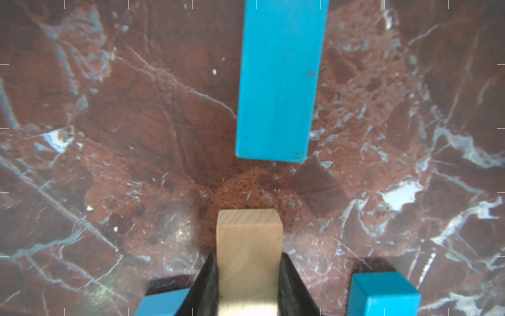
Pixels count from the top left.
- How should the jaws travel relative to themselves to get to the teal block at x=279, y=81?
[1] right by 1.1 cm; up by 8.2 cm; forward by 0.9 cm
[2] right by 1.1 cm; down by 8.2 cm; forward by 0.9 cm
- 1
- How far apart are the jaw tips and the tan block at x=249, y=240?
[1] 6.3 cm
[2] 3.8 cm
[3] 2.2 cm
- 3
